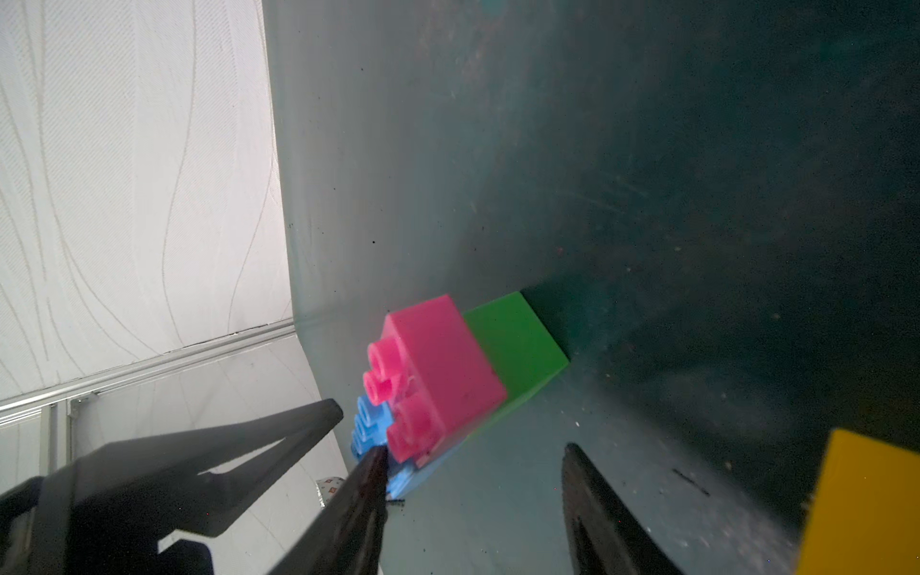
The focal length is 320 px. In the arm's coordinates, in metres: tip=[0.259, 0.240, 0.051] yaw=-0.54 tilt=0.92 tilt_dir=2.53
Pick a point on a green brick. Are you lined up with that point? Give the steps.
Green brick: at (519, 346)
Spot straight below the gripper: (567, 396)
Error right in the picture ≈ -0.012 m
Error up in the picture ≈ 0.021 m
Picture right, in the arm's axes = (cos(yaw), sin(yaw)) = (cos(-0.54), sin(-0.54)) = (0.858, -0.514)
Picture up, in the arm's axes = (-sin(yaw), cos(yaw)) = (0.514, 0.858)
Move = error right × picture right + error up × picture up = -0.012 × (0.858, -0.514) + 0.021 × (0.514, 0.858) = (0.000, 0.024) m
Goal = tip + move = (0.259, 0.240) + (0.000, 0.024) = (0.259, 0.264) m
Distance to move = √(0.000² + 0.024²) = 0.024 m
Lined up (within 0.02 m)? 0.024 ≥ 0.02, so no
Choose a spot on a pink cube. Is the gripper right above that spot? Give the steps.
Pink cube: at (439, 384)
Spot straight below the gripper: (567, 396)
Error right in the picture ≈ -0.007 m
Error up in the picture ≈ 0.026 m
Picture right, in the arm's axes = (cos(yaw), sin(yaw)) = (cos(-0.54), sin(-0.54)) = (0.858, -0.514)
Picture up, in the arm's axes = (-sin(yaw), cos(yaw)) = (0.514, 0.858)
Move = error right × picture right + error up × picture up = -0.007 × (0.858, -0.514) + 0.026 × (0.514, 0.858) = (0.007, 0.026) m
Goal = tip + move = (0.259, 0.240) + (0.007, 0.026) = (0.266, 0.266) m
Distance to move = √(0.007² + 0.026²) = 0.027 m
Lined up (within 0.02 m)? 0.027 ≥ 0.02, so no
